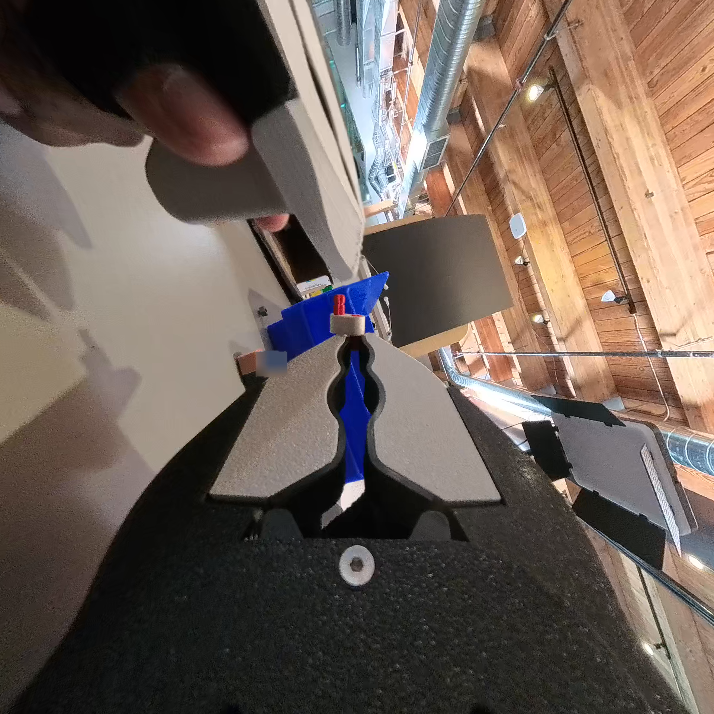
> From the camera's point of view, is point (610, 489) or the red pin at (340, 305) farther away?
Looks like point (610, 489).
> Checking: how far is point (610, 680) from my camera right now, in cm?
Estimated at 4.0 centimetres.
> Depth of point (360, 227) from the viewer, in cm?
Close to 10.4 centimetres.
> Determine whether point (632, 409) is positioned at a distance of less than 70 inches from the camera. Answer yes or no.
No.
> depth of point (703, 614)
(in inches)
Roughly 105.3 inches.
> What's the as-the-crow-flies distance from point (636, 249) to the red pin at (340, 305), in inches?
Estimated: 122.0 inches.
